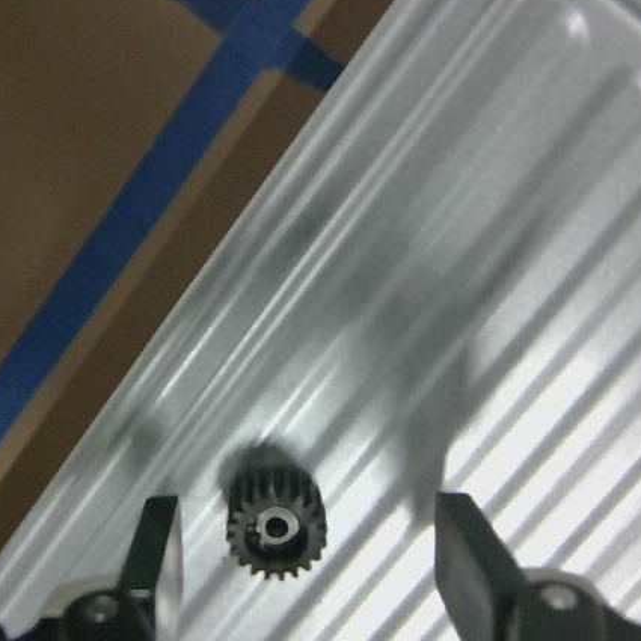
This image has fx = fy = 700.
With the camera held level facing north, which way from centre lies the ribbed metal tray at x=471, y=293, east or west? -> east
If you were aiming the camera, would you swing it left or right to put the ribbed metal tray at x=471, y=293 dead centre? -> right
